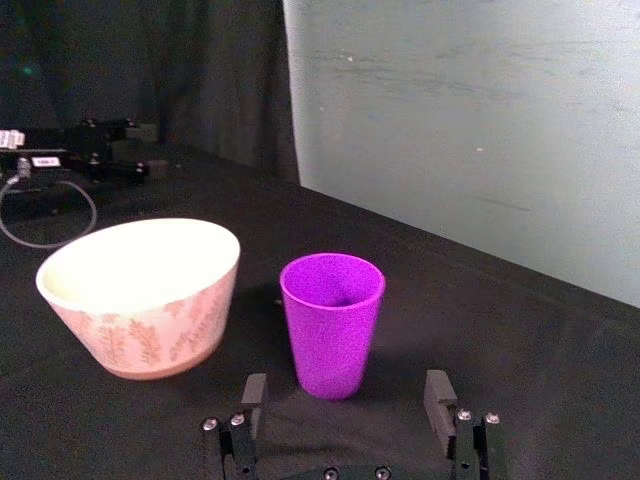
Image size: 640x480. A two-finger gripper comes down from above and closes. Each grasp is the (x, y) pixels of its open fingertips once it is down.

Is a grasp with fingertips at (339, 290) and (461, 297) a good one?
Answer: No

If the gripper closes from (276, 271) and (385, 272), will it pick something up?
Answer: No

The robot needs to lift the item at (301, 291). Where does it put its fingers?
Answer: [[264, 310], [395, 316]]

